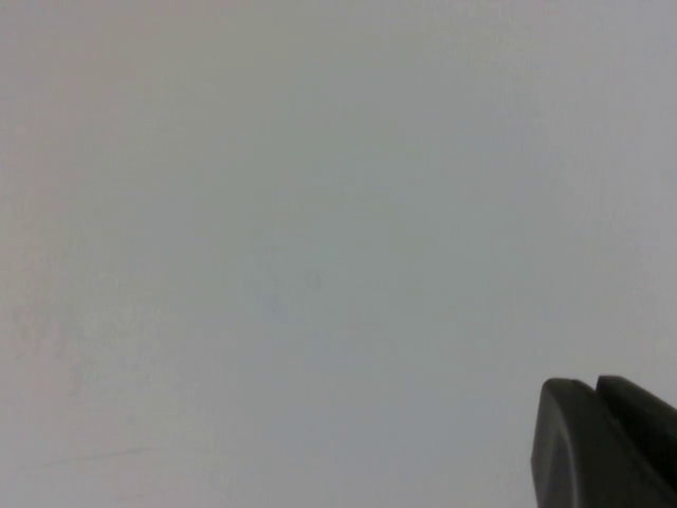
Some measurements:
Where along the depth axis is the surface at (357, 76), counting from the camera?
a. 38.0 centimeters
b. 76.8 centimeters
a. 38.0 centimeters
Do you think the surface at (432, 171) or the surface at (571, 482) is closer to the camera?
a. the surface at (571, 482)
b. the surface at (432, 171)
a. the surface at (571, 482)
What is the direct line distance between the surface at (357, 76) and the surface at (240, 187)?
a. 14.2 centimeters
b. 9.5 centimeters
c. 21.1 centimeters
b. 9.5 centimeters
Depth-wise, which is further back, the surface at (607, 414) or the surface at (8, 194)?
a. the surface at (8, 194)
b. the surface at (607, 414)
a. the surface at (8, 194)
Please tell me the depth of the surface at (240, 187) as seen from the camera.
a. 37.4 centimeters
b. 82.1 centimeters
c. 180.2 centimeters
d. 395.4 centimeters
a. 37.4 centimeters
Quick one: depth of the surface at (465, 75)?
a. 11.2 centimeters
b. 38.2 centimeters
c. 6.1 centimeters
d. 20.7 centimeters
b. 38.2 centimeters
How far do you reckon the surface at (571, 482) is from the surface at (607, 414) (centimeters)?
1.5 centimeters
